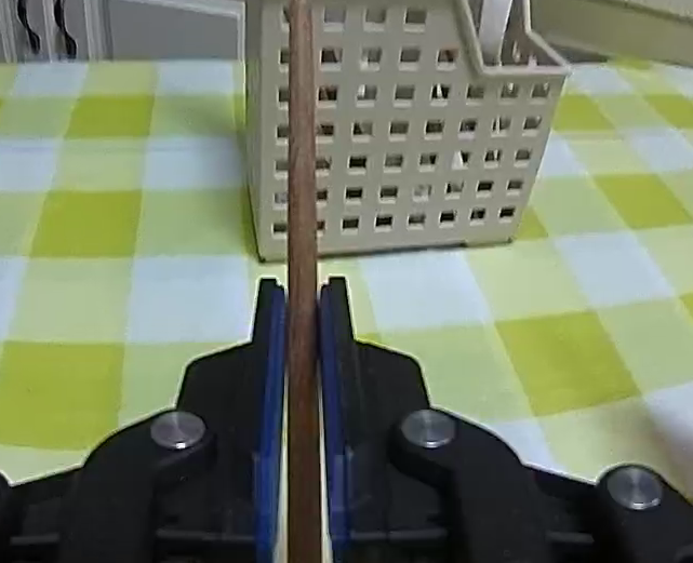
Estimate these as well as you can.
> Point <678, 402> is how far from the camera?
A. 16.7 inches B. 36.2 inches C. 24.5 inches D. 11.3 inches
D
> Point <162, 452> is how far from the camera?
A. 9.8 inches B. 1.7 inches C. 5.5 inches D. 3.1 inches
D
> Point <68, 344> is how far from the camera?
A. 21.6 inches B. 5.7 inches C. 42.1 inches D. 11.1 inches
D
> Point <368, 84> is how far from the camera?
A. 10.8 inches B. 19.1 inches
A
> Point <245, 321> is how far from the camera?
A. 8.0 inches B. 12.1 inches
B
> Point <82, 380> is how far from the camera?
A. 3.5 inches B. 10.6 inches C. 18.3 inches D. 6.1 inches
B
